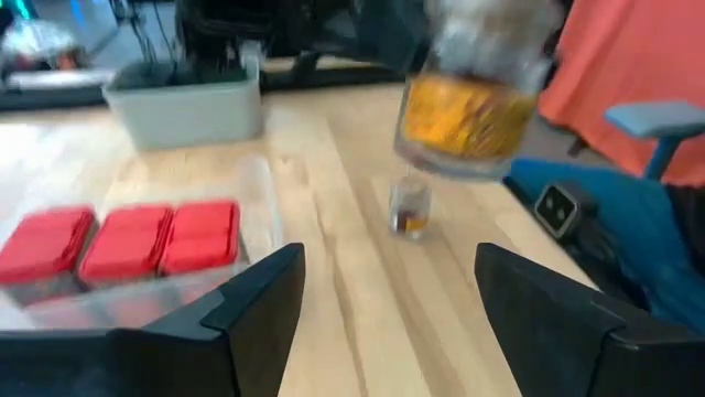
Question: To centre the jar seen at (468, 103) in a zoomed-in view, which direction should the view window pan, left or right?
Answer: right

Question: Would pulling the jar to the right bring it closer to the centre of the photo?
Answer: no

